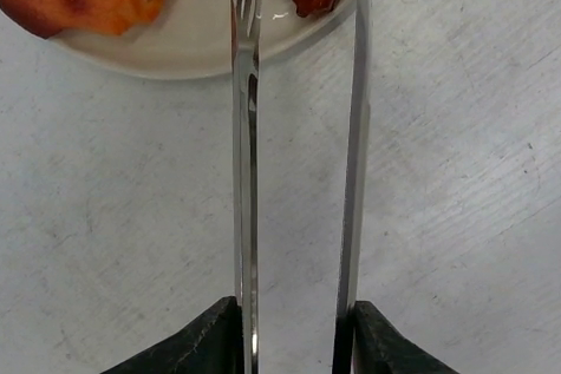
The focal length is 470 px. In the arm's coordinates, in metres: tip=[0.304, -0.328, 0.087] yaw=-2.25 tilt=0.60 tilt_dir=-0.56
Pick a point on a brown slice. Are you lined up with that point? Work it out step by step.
Brown slice: pixel (50, 2)
Spot straight below the gripper: (316, 248)
Gap right in the image ≈ -0.097 m
Gap up in the image ≈ 0.102 m
Image right, in the arm's axes = (cos(yaw), sin(yaw)) = (cos(-2.25), sin(-2.25)) = (-0.628, -0.778)
Image up, in the arm's axes = (-sin(yaw), cos(yaw)) = (0.778, -0.628)
Move = gap right × image right + gap up × image up = -0.097 × (-0.628, -0.778) + 0.102 × (0.778, -0.628) = (0.140, 0.011) m
New position = tip + move = (0.304, -0.328) + (0.140, 0.011) = (0.444, -0.317) m
Length of the move = √(0.140² + 0.011²) = 0.140 m
Lined up (within 0.02 m)? 0.140 ≥ 0.02, so no
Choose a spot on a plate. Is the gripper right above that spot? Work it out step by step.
Plate: pixel (188, 41)
Spot straight below the gripper: (316, 248)
Gap right in the image ≈ -0.051 m
Gap up in the image ≈ 0.090 m
Image right, in the arm's axes = (cos(yaw), sin(yaw)) = (cos(-2.25), sin(-2.25)) = (-0.628, -0.778)
Image up, in the arm's axes = (-sin(yaw), cos(yaw)) = (0.778, -0.628)
Move = gap right × image right + gap up × image up = -0.051 × (-0.628, -0.778) + 0.090 × (0.778, -0.628) = (0.102, -0.017) m
New position = tip + move = (0.304, -0.328) + (0.102, -0.017) = (0.406, -0.345) m
Length of the move = √(0.102² + (-0.017)²) = 0.103 m
Lined up (within 0.02 m)? 0.103 ≥ 0.02, so no
